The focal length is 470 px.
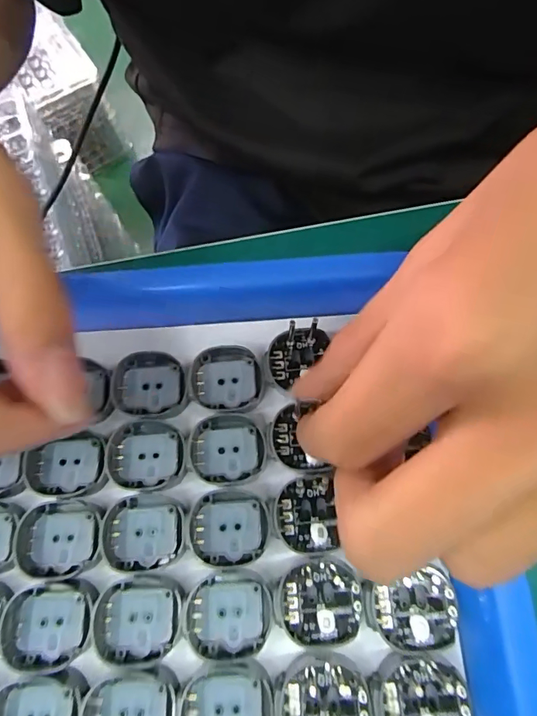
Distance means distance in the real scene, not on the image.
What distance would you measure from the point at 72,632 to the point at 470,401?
0.150m

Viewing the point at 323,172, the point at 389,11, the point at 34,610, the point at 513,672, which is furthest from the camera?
the point at 323,172

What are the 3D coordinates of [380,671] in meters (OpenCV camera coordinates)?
(0.036, 0.100, 0.154)

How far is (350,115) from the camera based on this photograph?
274 millimetres

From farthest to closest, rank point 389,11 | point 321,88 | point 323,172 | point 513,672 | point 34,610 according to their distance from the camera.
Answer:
1. point 323,172
2. point 321,88
3. point 389,11
4. point 34,610
5. point 513,672

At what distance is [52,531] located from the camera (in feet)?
0.559

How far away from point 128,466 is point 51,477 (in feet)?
0.094

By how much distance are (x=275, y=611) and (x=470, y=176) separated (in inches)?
9.88

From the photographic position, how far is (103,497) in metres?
0.180

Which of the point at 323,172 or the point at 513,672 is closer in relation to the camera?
the point at 513,672

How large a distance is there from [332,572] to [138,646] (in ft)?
0.222

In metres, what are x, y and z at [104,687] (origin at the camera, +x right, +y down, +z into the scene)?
(-0.052, 0.105, 0.155)

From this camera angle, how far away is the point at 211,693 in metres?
0.152

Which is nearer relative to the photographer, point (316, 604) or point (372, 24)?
point (316, 604)

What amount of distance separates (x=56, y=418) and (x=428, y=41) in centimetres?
25.8

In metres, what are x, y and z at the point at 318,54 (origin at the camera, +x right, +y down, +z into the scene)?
(0.029, -0.174, 0.258)

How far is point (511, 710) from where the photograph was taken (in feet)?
0.439

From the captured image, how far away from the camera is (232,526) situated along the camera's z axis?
167 millimetres

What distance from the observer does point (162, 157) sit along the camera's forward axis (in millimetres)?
326

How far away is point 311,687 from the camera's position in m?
0.149

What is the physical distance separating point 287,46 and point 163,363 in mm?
202

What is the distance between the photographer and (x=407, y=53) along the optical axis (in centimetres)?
24.5

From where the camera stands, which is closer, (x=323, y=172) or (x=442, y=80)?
(x=442, y=80)
